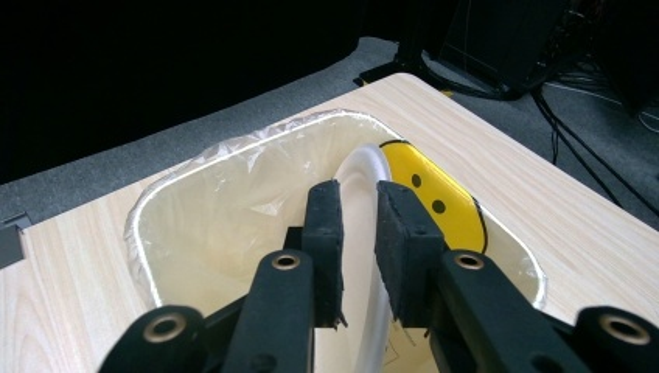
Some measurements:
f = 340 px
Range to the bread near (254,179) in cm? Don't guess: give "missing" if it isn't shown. missing
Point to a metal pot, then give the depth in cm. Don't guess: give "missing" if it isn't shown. missing
Locate a lined bin and estimate the distance from the camera (cm). Don't guess: give "missing" if it isn't shown. (233,210), 21.7 centimeters
